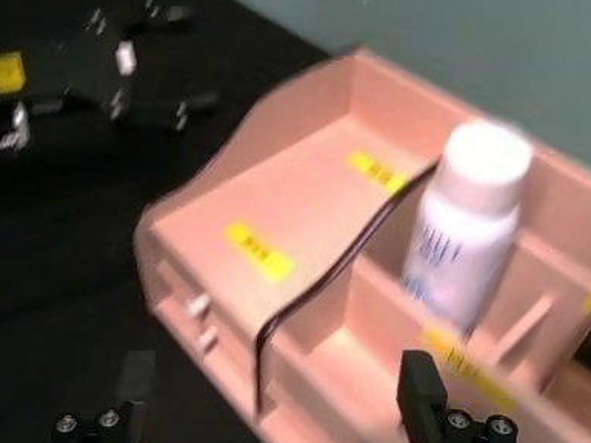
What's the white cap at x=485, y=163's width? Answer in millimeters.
32

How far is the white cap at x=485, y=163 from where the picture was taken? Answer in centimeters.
24.5

